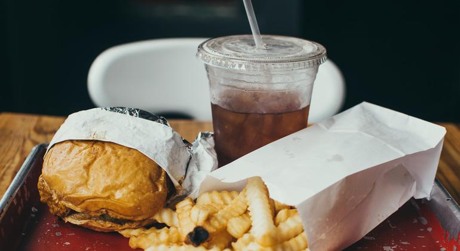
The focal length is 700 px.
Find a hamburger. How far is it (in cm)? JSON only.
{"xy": [102, 185], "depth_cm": 49.0}
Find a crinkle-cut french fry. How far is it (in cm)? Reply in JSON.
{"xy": [260, 212], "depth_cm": 47.3}
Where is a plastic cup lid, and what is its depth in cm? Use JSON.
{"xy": [261, 57], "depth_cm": 54.3}
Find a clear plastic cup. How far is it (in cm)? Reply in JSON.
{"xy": [258, 89], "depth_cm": 56.1}
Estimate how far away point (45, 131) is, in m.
0.70
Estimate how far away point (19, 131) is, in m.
0.70
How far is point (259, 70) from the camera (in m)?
0.55
